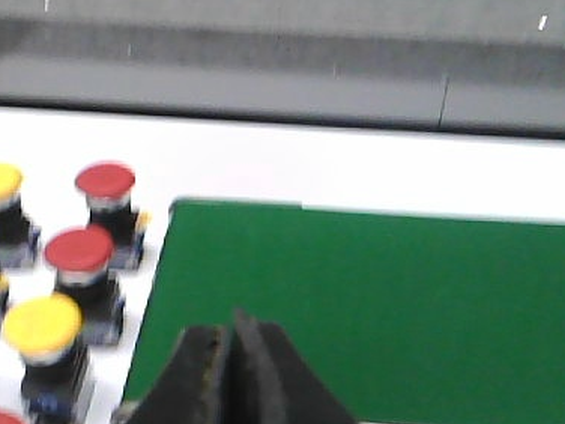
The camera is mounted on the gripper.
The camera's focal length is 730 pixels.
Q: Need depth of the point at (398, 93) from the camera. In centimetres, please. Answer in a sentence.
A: It's about 60.3 cm away.
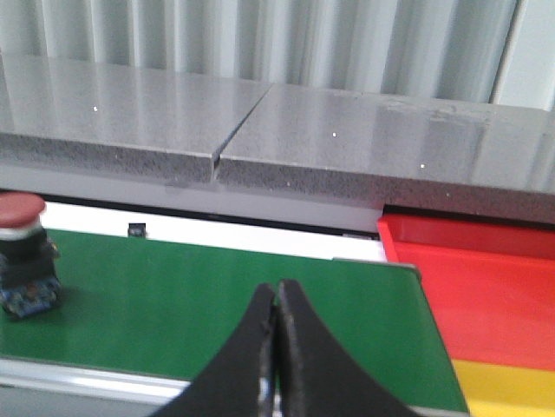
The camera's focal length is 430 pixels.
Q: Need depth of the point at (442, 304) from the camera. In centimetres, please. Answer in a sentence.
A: It's about 44.2 cm away.
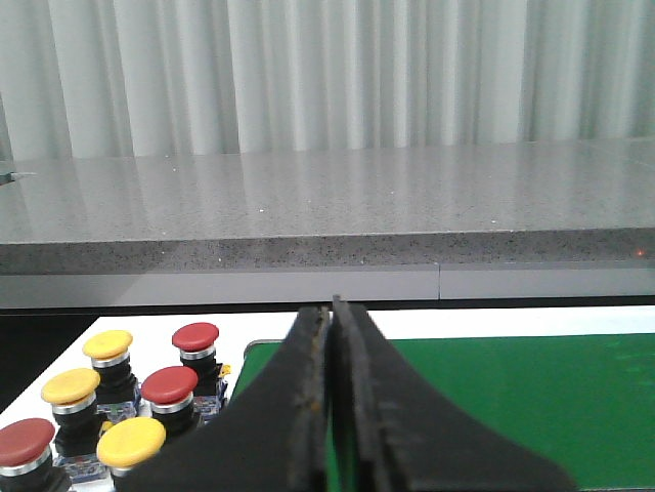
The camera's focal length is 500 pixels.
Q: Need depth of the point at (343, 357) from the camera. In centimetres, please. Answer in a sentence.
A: It's about 10.6 cm away.
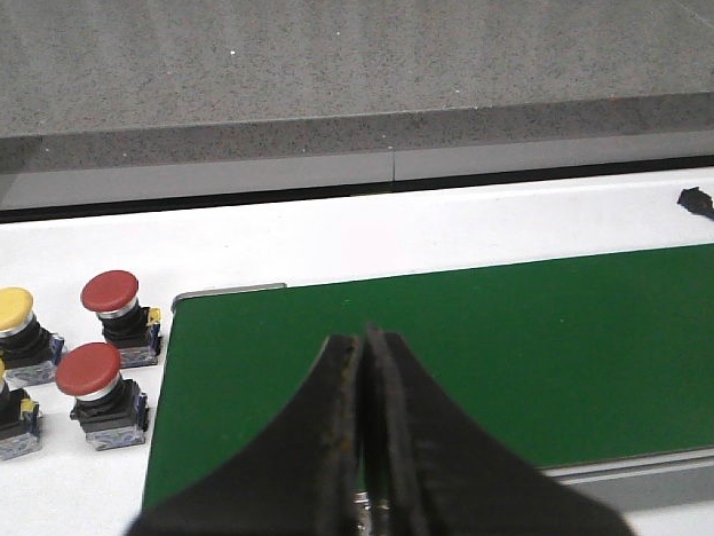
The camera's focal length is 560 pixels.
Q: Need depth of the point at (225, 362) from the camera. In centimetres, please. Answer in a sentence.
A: It's about 35.6 cm away.
